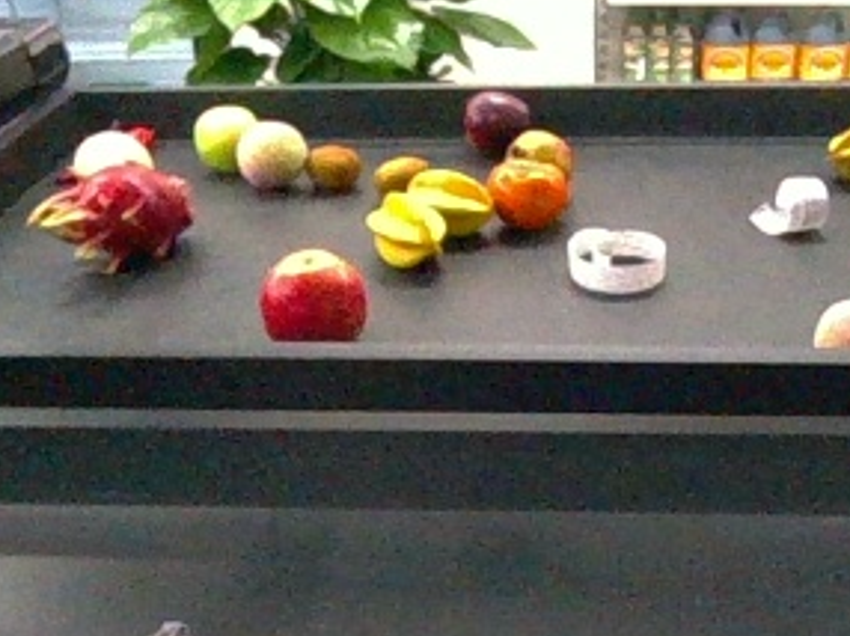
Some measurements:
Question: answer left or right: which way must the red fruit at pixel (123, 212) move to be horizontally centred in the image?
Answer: right

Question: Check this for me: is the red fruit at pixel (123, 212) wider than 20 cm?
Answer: no

